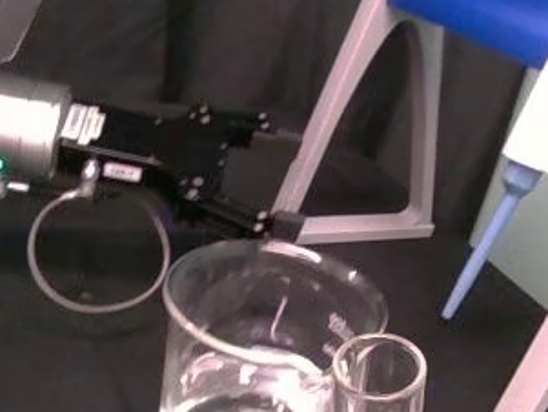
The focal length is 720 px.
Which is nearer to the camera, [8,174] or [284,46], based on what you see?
[8,174]

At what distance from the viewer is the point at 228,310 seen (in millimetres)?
343

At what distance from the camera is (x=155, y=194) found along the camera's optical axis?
1.468 feet

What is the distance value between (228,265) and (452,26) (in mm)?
243

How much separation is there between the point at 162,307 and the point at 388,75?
0.60 metres

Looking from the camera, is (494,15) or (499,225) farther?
(494,15)

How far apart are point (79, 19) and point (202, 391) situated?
0.64 m

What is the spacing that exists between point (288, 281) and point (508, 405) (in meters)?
0.14

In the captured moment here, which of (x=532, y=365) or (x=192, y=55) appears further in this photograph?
(x=192, y=55)

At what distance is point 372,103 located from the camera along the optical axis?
39.43 inches

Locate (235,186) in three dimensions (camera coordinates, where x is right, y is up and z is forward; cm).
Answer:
(-3.5, 1.8, 69.2)

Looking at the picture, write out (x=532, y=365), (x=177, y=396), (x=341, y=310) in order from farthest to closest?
(x=532, y=365)
(x=341, y=310)
(x=177, y=396)

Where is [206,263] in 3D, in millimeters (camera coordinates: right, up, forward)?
(-30, -26, 326)

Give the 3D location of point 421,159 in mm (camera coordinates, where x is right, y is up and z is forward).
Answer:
(131, 40, 629)

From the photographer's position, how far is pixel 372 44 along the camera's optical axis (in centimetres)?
55.1

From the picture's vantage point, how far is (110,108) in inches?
17.63

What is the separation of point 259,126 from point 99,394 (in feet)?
0.65

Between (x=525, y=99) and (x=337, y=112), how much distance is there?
51.6cm

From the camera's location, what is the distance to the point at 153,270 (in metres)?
0.53

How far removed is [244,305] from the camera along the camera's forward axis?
0.35 metres

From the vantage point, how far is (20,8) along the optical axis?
0.36m

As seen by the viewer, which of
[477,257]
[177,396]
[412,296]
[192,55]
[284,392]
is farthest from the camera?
[192,55]

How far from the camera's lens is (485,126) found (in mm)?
1007
